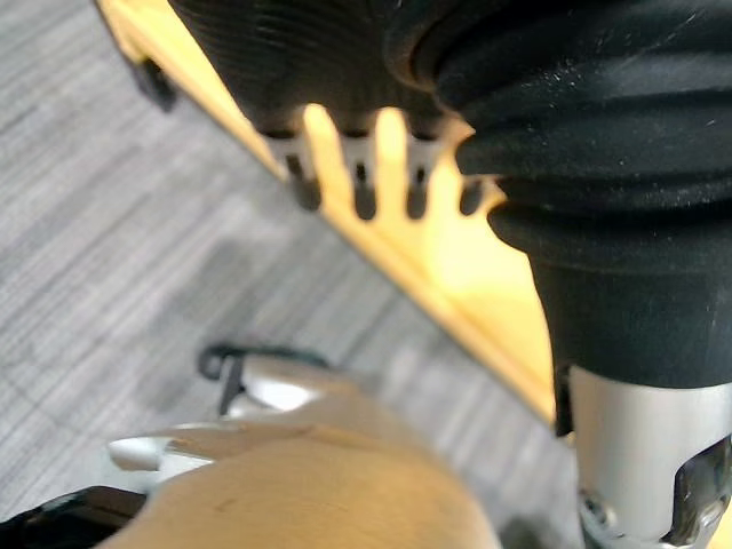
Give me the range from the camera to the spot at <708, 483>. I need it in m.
0.059 m
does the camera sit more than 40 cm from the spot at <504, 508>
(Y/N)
Y
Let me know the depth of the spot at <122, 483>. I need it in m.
0.146 m
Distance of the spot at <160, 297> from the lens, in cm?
48.0 cm
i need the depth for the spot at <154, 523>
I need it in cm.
10.3 cm
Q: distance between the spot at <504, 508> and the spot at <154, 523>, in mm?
649 mm
